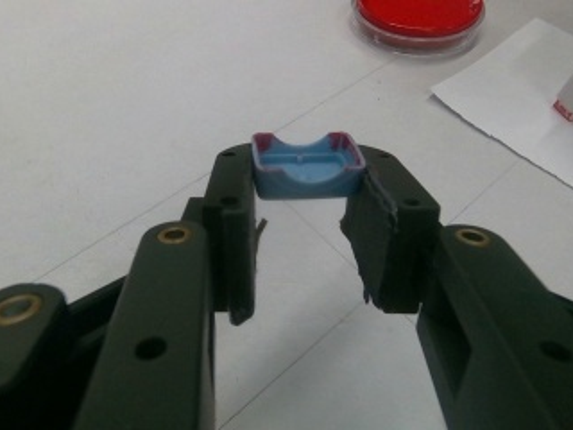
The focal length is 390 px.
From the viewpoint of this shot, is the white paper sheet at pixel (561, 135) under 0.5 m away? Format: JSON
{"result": true}
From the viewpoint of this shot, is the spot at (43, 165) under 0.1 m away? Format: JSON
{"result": false}
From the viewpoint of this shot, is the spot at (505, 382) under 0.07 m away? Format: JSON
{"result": true}
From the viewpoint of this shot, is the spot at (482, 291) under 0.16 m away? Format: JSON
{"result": true}
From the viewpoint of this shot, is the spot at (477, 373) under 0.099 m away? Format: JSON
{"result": true}
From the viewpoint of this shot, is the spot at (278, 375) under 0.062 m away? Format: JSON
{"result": false}
